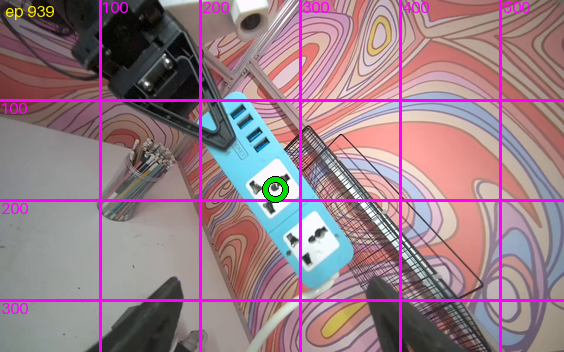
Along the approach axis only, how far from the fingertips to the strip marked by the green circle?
roughly 7.9 centimetres
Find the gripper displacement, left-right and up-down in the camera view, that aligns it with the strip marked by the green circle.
0.1 centimetres right / 0.5 centimetres up
